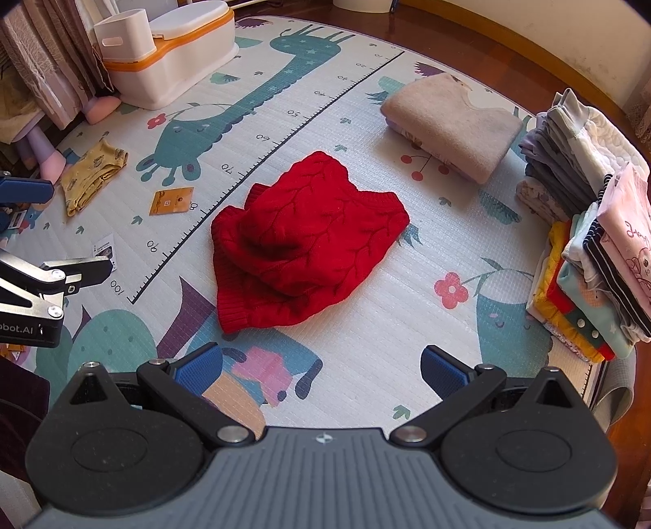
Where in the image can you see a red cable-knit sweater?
[305,248]

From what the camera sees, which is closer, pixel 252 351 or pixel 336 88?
pixel 252 351

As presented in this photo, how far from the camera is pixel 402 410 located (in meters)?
0.380

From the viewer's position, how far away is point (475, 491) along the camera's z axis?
0.036 m

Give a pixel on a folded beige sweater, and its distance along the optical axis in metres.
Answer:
(452, 122), 0.476 metres

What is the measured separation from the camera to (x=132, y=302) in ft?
1.428

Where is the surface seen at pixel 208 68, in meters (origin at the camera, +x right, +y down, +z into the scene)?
(-0.327, -0.596, 0.681)

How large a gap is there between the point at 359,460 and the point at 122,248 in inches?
22.64

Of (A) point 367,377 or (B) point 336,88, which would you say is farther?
(B) point 336,88

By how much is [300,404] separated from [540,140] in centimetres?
59.0

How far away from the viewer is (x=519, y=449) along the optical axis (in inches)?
1.67

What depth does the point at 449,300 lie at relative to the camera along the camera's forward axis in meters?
0.442

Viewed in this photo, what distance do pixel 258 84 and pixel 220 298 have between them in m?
0.574

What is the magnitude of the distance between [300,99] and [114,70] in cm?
53.6

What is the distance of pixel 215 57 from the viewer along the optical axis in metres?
0.678

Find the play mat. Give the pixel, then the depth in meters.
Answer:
[407,309], 0.436 meters

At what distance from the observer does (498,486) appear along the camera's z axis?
3.6 centimetres

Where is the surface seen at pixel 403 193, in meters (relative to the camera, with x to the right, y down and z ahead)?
(0.147, -0.146, 0.519)

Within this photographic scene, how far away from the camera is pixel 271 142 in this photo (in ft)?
1.856
